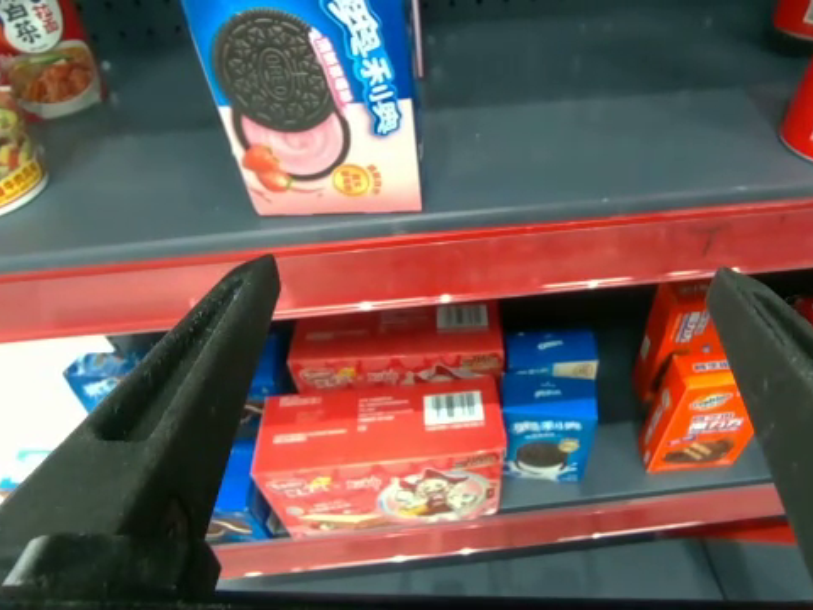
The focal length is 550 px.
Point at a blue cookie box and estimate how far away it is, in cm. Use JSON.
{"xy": [556, 353], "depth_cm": 60.9}
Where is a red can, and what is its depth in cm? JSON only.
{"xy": [808, 27], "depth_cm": 39.9}
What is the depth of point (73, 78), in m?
0.407
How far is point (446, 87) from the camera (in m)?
0.411
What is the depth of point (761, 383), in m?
0.104
